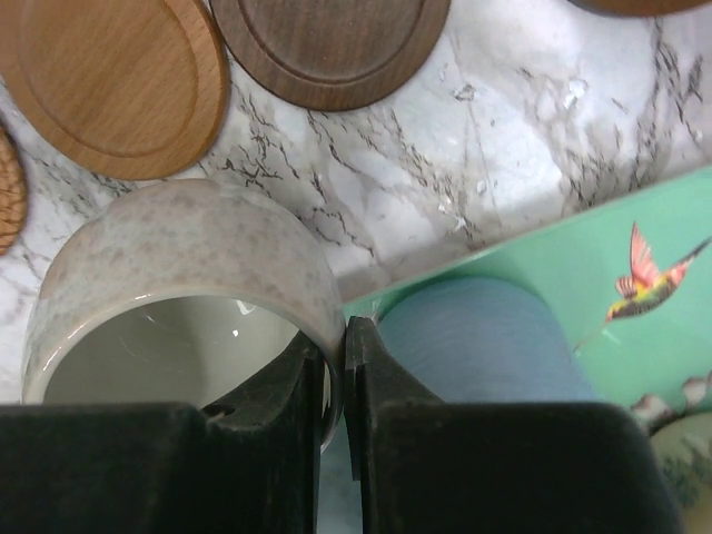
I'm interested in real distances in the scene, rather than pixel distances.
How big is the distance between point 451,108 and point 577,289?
0.111 metres

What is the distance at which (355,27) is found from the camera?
0.536 ft

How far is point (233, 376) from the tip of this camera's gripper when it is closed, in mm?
53

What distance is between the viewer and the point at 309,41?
16.6cm

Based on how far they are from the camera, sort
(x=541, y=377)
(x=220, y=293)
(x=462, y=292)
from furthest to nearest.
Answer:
1. (x=462, y=292)
2. (x=541, y=377)
3. (x=220, y=293)

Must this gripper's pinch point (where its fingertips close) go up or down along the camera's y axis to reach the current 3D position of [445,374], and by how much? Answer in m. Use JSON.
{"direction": "down", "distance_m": 0.021}

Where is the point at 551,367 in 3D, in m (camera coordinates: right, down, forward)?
(0.073, 0.037, 0.164)

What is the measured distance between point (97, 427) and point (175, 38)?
17.5cm

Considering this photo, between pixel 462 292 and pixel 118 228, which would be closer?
pixel 118 228

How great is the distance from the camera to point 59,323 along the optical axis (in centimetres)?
9.7

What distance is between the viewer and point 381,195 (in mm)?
201

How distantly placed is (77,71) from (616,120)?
223 millimetres

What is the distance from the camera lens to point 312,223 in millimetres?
208

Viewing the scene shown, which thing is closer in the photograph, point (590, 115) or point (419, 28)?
point (419, 28)

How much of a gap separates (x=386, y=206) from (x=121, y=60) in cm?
12.3

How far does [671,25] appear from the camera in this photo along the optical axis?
0.548 feet

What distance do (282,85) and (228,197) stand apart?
7.4cm

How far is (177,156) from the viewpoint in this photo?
0.617 feet

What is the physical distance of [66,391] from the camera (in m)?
0.121

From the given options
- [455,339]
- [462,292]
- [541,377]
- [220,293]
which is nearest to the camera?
[220,293]

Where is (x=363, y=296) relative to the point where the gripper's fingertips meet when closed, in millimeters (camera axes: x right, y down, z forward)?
(9, -5, 62)

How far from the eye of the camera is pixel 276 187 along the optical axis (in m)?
0.200

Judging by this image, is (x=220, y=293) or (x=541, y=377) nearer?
(x=220, y=293)

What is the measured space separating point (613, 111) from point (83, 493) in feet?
0.702

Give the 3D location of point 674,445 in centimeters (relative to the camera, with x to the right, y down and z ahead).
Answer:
(17.2, 9.6, 23.5)

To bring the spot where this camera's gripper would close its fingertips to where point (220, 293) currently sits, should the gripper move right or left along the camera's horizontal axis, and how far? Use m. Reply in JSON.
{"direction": "left", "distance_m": 0.024}

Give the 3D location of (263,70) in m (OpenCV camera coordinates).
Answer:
(-0.037, -0.078, 0.170)
